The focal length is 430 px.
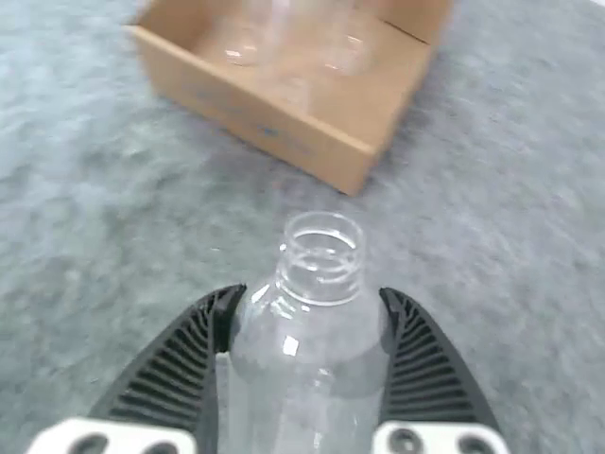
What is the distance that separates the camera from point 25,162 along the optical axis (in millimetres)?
268

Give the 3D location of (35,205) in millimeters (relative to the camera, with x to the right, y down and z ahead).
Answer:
(-166, -13, 257)

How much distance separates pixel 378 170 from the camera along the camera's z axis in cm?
28.4

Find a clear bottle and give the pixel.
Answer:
(320, 270)

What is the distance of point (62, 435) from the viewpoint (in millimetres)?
73

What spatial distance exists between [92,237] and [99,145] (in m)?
0.064

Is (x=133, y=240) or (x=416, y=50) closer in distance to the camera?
(x=133, y=240)

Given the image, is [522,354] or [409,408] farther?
[522,354]

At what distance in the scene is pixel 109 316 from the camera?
0.236 meters

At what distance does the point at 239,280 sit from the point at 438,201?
0.137m

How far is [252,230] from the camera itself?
0.860 ft

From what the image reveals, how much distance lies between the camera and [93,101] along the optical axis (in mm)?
290

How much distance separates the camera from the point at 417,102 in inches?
12.14

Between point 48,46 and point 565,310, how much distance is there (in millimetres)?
390

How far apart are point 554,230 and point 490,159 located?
2.44 inches

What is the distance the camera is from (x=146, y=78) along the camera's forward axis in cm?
30.0

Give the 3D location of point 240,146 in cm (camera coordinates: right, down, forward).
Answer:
(-4.7, -5.5, 28.4)
